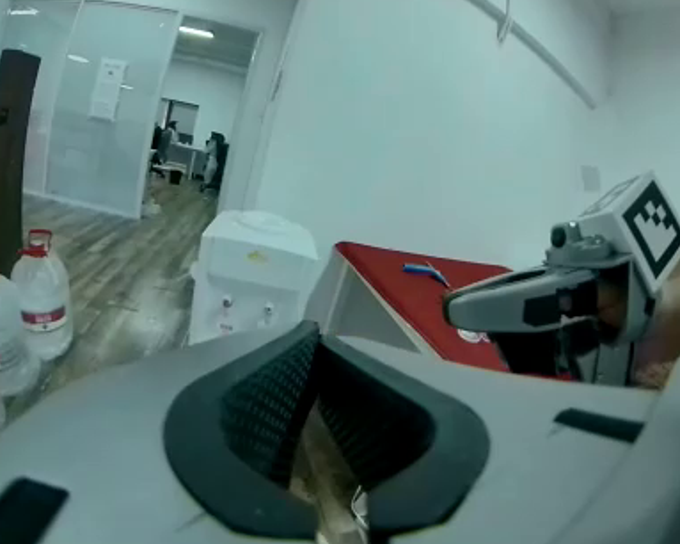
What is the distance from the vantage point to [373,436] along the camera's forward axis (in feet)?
0.269

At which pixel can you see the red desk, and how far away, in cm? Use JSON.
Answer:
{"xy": [407, 288], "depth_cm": 88.6}

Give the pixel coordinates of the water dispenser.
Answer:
(251, 265)

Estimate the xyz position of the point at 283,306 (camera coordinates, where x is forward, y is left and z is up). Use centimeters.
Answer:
(72.4, 15.1, -9.6)

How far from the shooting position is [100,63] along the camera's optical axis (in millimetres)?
1620

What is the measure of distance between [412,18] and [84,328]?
87.17 inches

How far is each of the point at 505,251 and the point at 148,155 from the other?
335.6cm

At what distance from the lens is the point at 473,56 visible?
1.005 m

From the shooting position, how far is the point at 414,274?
1029mm

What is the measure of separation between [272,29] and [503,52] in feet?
7.866

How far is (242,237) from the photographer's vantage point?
2.050 ft

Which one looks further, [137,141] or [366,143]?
[137,141]

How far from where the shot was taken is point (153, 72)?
1.902 m

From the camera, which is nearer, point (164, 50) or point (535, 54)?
point (535, 54)

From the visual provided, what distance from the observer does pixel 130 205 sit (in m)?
2.418

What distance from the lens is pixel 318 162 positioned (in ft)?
3.332

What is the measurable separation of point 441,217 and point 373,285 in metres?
0.651

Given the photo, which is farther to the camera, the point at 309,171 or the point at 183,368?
the point at 309,171

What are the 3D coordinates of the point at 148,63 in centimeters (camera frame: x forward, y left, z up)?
(183.4, 200.5, 209.3)
